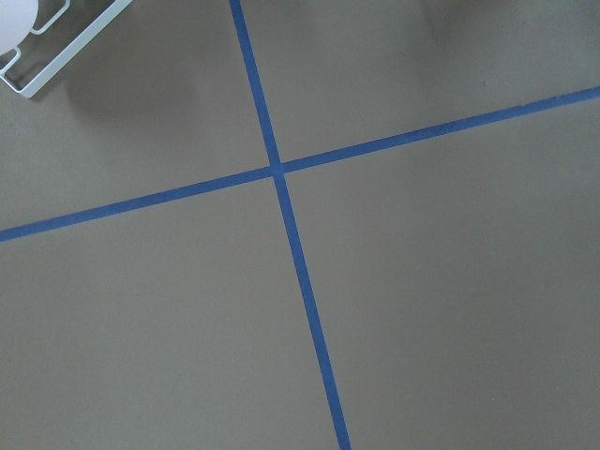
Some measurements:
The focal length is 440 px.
Q: How much distance separates the camera from the spot at (314, 254)?
(a) 28 in
(b) 15 in
A: (b)
Q: Please estimate how far the spot at (65, 187) lies from the spot at (526, 352).
(a) 34 in
(b) 17 in
A: (b)
Q: What distance is the spot at (411, 77) from the camera at?
(a) 7 in
(b) 16 in
A: (b)
Q: What's the distance from my viewpoint to the spot at (526, 352)?
(a) 26 in
(b) 15 in
(c) 9 in
A: (b)
